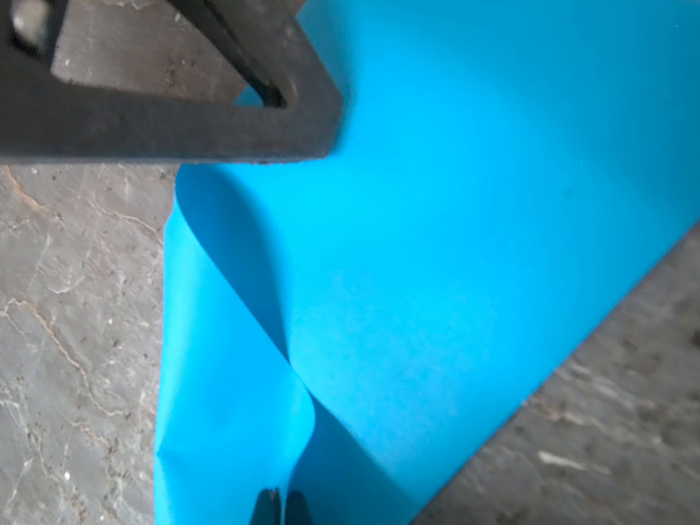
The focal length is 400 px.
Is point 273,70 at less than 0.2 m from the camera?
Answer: Yes.
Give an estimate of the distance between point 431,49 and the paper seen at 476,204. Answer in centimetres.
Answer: 4 cm.
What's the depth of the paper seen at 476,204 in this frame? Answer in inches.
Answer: 4 in.
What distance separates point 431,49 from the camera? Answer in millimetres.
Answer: 98 mm.
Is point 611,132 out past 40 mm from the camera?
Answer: Yes.
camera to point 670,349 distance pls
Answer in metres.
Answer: 0.08 m.
